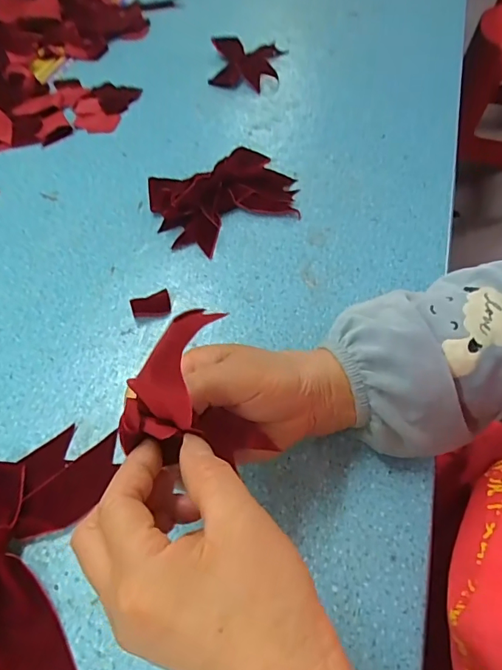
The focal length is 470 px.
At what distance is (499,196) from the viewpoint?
4.640 ft

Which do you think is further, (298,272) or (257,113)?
(257,113)

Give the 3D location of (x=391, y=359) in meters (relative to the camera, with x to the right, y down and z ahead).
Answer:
(0.086, 0.015, 0.289)

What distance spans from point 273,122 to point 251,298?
280 millimetres

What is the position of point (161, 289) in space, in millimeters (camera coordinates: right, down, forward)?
(-81, -42, 424)

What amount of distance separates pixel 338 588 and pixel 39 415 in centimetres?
24.4

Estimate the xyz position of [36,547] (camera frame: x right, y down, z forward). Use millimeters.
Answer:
(-139, 137, 302)

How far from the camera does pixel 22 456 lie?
33.5cm

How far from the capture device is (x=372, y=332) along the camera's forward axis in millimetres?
297

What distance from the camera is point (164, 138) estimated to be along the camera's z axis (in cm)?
55.5

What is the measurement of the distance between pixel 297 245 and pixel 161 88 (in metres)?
0.336

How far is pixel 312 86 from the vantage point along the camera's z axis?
2.098ft

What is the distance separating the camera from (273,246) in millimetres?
453

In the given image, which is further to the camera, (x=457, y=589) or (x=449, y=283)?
(x=449, y=283)

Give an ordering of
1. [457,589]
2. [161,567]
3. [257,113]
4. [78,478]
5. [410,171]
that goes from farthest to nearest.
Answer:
[257,113], [410,171], [78,478], [457,589], [161,567]

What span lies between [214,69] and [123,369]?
0.485 metres

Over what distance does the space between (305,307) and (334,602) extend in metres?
0.225

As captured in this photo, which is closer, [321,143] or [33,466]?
[33,466]

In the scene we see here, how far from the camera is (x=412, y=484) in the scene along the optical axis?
1.052ft

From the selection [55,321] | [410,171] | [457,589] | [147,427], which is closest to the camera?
[147,427]

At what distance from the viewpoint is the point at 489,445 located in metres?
0.420

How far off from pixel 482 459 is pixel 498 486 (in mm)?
87

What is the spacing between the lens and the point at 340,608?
0.920 ft
